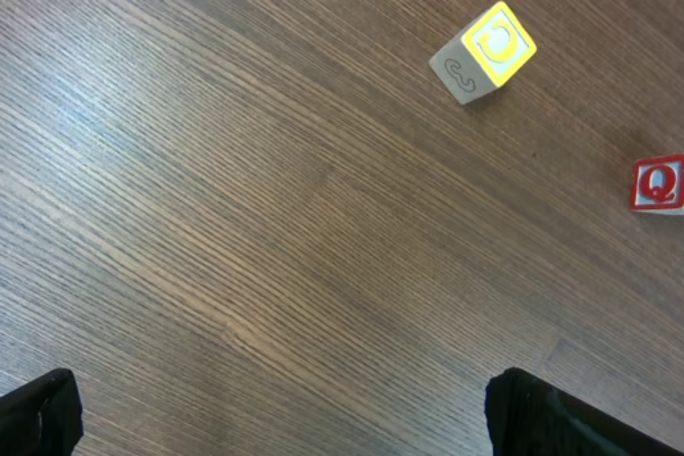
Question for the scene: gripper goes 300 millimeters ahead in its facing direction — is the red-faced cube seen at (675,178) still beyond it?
no
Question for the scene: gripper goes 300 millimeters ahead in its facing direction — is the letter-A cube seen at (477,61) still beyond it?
no
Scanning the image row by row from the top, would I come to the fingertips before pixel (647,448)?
yes
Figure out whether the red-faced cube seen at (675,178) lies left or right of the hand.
right
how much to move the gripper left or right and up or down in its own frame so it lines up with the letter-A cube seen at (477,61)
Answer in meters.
right by 0.087, up by 0.059
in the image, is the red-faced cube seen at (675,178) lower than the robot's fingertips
no
